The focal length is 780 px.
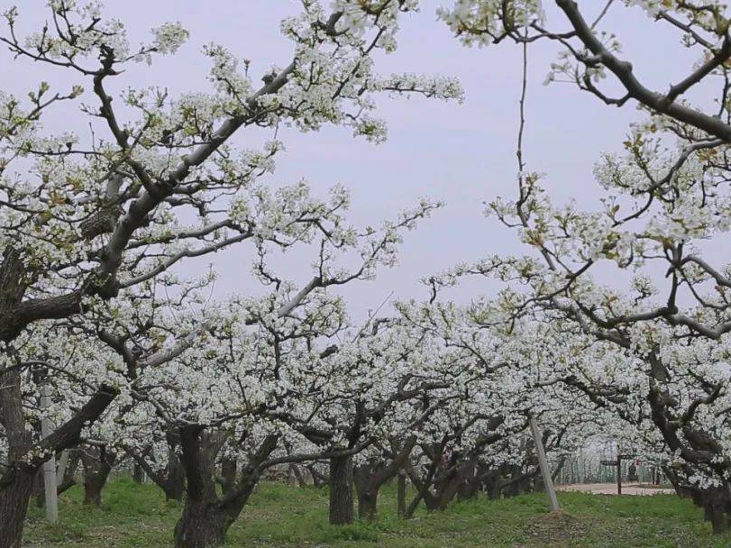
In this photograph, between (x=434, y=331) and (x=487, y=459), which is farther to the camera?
(x=487, y=459)

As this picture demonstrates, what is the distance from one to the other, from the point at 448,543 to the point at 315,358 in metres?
4.99

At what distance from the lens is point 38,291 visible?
950 cm

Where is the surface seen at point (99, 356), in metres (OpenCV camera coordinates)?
(-3.37, 1.05, 10.00)

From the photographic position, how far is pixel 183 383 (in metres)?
11.3

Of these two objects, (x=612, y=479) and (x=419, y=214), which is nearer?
(x=419, y=214)

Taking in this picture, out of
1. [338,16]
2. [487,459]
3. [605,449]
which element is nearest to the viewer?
[338,16]

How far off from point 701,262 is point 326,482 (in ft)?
103

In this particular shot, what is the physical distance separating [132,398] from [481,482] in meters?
22.6

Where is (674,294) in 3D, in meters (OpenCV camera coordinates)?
(1.58, 0.10, 3.95)

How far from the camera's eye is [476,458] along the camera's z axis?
849 inches

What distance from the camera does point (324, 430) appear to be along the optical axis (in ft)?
46.2

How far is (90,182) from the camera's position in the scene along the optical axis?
20.9 ft

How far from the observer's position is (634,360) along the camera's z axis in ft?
41.5

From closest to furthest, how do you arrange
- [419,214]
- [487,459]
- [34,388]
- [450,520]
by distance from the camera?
[419,214] → [34,388] → [450,520] → [487,459]

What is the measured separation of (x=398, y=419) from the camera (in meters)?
18.0

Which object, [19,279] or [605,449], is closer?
[19,279]

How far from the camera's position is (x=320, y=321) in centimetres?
1121

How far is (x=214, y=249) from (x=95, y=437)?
772 cm

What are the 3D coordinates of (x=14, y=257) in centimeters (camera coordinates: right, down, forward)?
(-303, -14, 682)

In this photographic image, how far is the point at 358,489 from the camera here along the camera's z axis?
23.6m

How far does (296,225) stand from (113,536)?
988 centimetres

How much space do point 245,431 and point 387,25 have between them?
6.90 m
